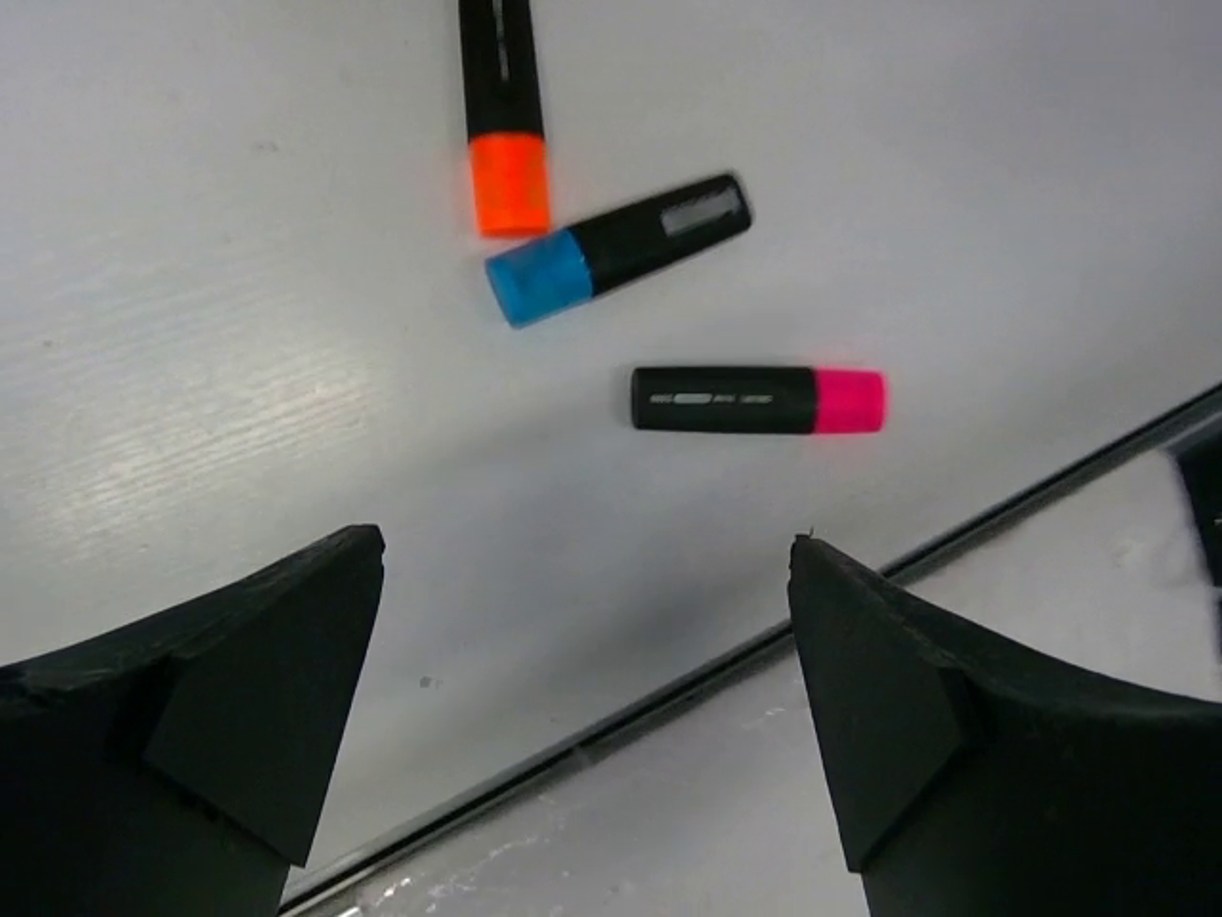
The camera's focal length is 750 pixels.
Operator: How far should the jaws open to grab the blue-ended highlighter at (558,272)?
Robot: 25 mm
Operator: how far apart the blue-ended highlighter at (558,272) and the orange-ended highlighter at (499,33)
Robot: 84 mm
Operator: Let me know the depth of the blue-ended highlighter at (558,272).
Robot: 263 mm
